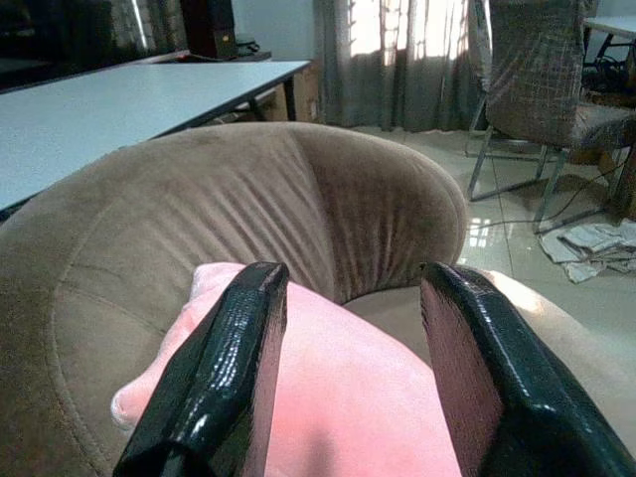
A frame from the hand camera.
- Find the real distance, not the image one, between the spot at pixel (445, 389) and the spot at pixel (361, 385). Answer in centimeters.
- 24.1 centimeters
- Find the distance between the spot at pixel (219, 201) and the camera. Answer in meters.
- 0.569 meters
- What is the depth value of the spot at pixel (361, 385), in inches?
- 12.3 inches
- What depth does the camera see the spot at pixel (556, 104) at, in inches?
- 54.3 inches
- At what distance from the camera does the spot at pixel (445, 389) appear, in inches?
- 3.4 inches
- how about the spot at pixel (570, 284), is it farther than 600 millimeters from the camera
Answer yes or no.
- yes
